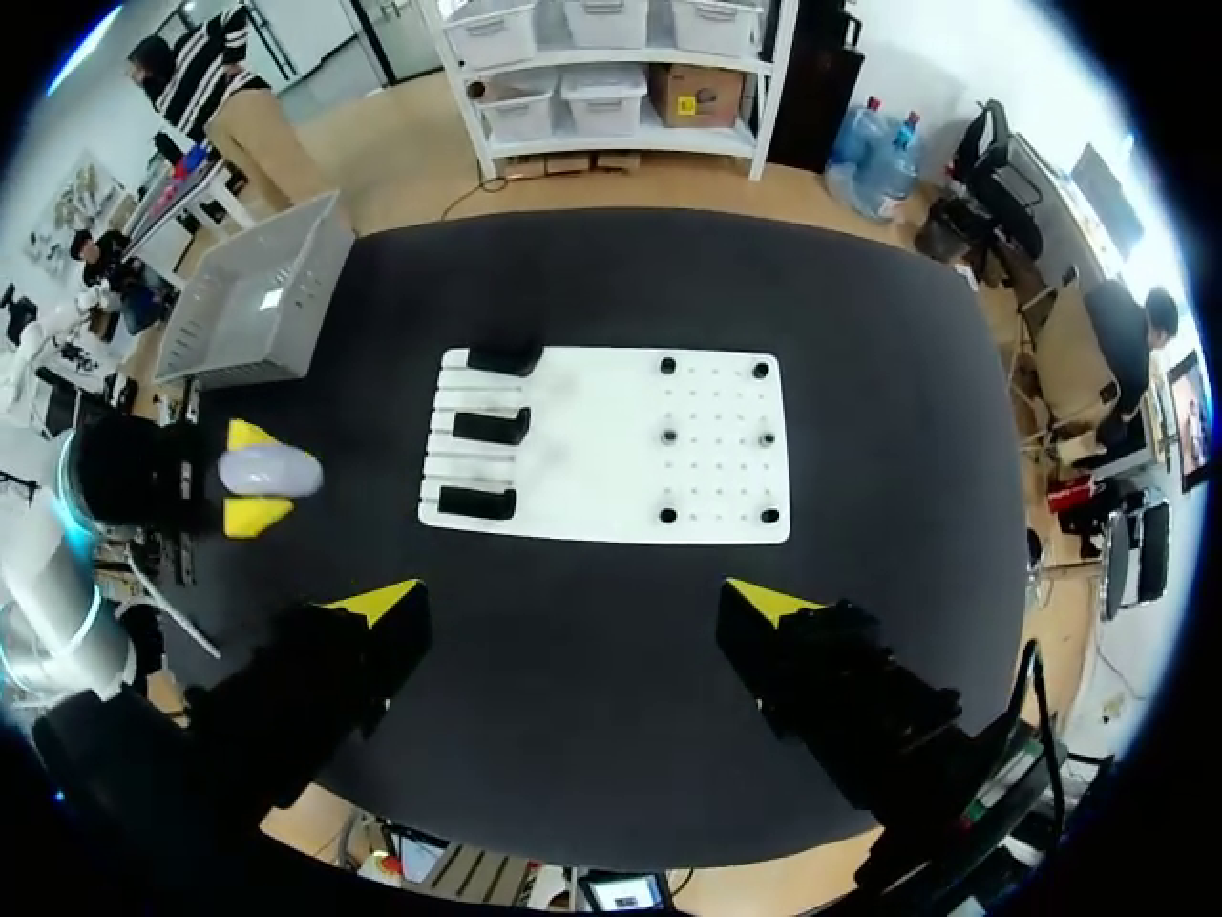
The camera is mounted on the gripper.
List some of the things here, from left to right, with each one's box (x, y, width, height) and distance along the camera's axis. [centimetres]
1. white pegboard: [418, 348, 372, 196], 31.1 cm
2. white metal shelf: [489, 99, 267, 60], 119.3 cm
3. cardboard box: [546, 153, 46, 23], 136.0 cm
4. cardboard box: [596, 151, 46, 21], 133.8 cm

